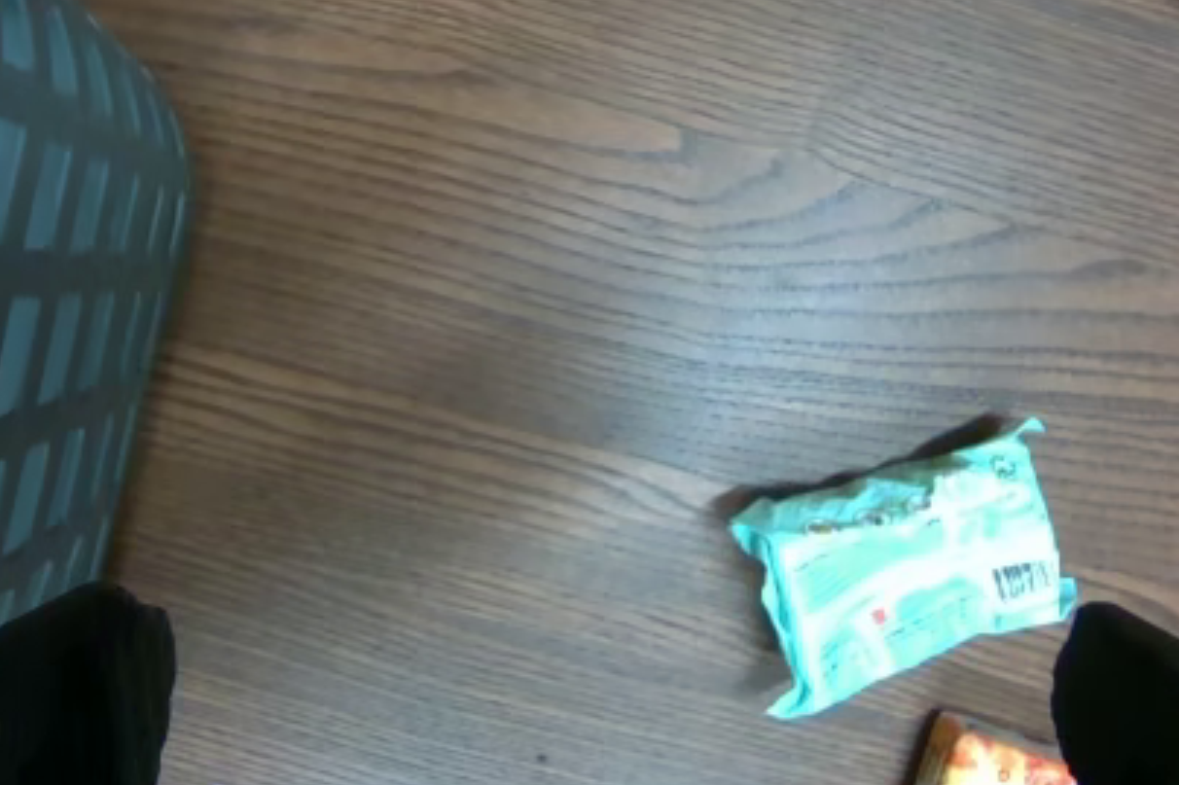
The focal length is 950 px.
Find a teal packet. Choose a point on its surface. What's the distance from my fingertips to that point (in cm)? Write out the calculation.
Where the fingertips would meet: pixel (598, 641), depth ≈ 9.5 cm
Teal packet: pixel (911, 553), depth ≈ 33.4 cm
Forward = object depth - fingertip depth = 33.4 - 9.5 = 23.9 cm
Right of the fingertips ≈ 10.8 cm
Down from the fingertips ≈ 5.3 cm
Distance = √(forward² + right² + down²) = √(23.9² + 10.8² + 5.3²) = 26.8 cm
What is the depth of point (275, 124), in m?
0.343
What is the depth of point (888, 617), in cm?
33.6
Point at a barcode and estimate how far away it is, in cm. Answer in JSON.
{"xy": [1022, 579], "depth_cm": 34.3}
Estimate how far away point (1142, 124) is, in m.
0.368
